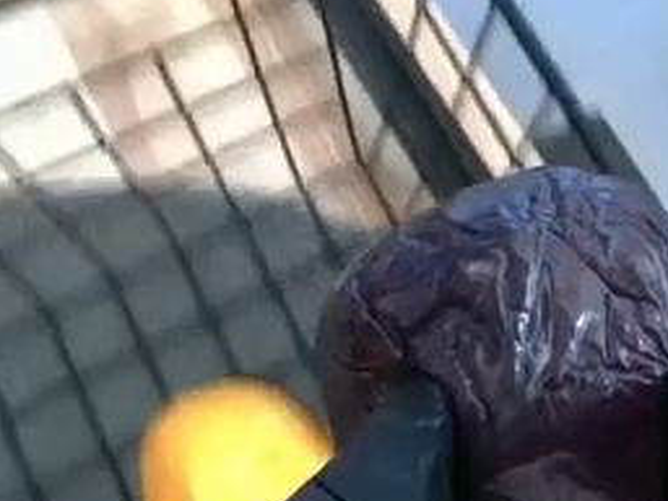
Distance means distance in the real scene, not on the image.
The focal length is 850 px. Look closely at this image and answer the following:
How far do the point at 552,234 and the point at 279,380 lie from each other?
0.22 metres

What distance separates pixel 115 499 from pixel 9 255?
101 mm

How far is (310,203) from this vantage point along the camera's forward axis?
1.100 ft

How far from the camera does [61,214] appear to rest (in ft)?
1.11

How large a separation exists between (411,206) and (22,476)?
16.8 centimetres

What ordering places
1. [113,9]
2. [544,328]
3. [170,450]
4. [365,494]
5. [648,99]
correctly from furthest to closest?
[648,99]
[113,9]
[170,450]
[544,328]
[365,494]

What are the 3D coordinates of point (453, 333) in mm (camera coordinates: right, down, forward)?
(14, 10, 98)

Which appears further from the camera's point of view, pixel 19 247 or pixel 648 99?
pixel 648 99

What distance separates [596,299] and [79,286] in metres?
0.26

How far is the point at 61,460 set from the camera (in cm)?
30.8

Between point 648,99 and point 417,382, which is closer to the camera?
point 417,382

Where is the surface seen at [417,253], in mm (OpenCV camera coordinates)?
(11, 0, 108)

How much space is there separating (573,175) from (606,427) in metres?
0.04

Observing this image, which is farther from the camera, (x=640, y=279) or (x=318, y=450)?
(x=318, y=450)

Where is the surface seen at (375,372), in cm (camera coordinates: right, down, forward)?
(0.6, 1.5, 10.6)

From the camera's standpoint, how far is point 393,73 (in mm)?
337

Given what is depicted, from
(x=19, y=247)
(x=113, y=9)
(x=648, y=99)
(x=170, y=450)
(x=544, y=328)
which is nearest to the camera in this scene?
(x=544, y=328)

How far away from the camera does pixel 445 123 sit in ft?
1.05

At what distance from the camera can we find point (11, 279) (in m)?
0.33

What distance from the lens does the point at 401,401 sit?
0.10 metres

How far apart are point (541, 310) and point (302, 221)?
0.789 feet

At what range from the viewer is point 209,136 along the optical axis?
0.35 metres

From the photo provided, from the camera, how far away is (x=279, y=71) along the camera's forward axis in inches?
14.02
